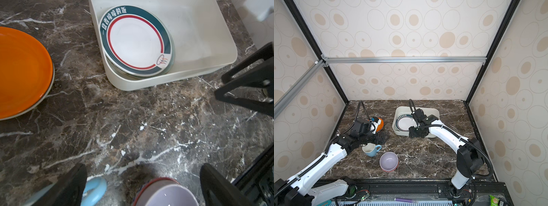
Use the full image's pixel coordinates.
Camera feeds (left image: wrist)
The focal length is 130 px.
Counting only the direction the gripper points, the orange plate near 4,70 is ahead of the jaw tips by 15 centimetres.
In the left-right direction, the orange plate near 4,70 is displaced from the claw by 24 centimetres left.
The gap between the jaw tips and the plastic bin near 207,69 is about 28 centimetres.
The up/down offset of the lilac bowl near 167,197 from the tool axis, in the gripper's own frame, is 15 centimetres down.
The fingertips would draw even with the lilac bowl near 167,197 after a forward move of 6 centimetres.
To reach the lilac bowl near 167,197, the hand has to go right.
